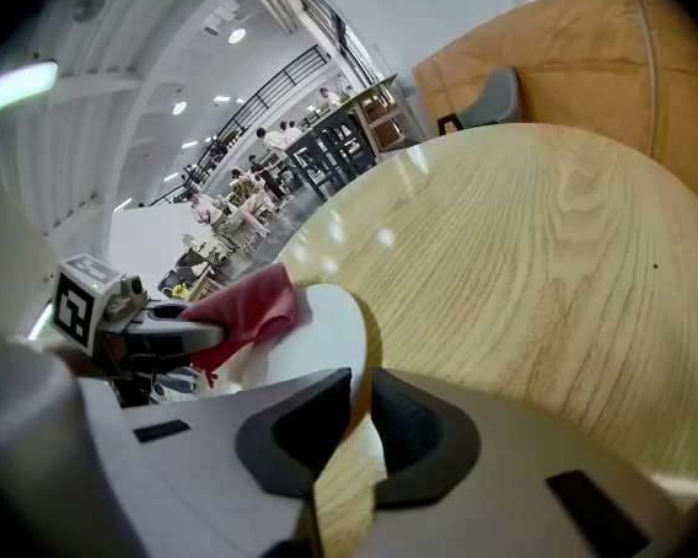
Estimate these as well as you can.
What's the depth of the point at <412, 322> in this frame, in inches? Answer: 4.7 inches.
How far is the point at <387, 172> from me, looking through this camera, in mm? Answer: 304 millimetres.
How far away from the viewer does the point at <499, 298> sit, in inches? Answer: 3.7 inches.
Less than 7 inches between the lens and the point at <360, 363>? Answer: Yes.
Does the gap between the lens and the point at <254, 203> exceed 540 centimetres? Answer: No.
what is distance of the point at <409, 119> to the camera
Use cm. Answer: 142.1 centimetres.
